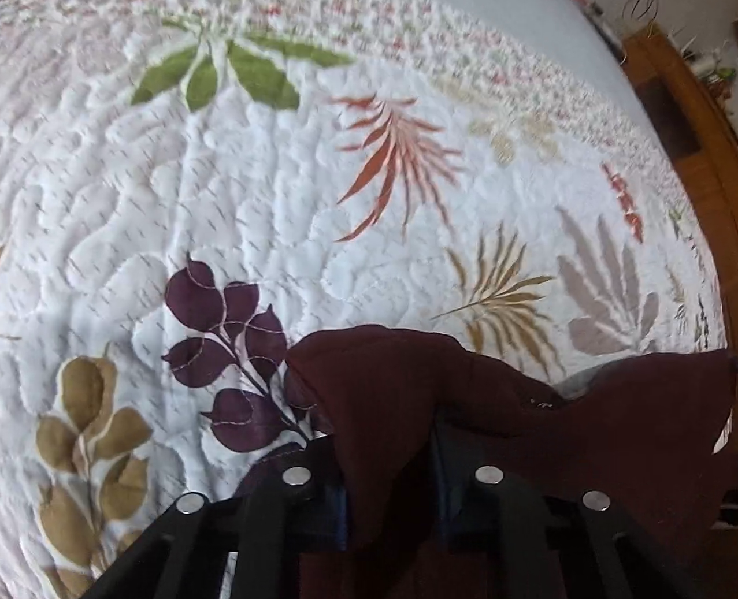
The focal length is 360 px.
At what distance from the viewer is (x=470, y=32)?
0.276 meters

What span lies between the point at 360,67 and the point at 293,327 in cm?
16.8

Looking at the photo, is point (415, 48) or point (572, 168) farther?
point (572, 168)

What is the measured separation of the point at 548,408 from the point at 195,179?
20.3cm

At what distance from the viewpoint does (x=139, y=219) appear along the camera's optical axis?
0.108m

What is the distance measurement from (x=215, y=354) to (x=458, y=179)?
15.9cm

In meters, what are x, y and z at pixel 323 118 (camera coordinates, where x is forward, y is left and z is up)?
(0.165, 0.024, 0.093)

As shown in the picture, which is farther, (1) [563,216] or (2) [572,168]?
(2) [572,168]

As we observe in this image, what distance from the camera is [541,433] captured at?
0.157m

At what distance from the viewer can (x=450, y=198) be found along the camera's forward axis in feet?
0.613

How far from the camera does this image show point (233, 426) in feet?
0.352

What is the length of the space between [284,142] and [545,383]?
0.185m

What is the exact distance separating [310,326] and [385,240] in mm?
55

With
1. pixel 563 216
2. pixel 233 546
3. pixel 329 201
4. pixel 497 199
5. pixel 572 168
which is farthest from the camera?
pixel 572 168

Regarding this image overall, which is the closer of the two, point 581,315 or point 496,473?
point 496,473

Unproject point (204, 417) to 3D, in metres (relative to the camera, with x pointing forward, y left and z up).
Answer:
(0.103, 0.054, -0.038)

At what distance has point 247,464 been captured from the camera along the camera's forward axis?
4.14 inches

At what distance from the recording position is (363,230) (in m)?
0.156

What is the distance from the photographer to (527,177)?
0.747 feet

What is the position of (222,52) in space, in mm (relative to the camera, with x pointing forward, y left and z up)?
(147, 82, 135)

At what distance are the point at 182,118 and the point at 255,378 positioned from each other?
0.383ft

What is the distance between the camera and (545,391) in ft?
0.572

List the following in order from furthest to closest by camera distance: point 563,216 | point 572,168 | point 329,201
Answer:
point 572,168 > point 563,216 > point 329,201
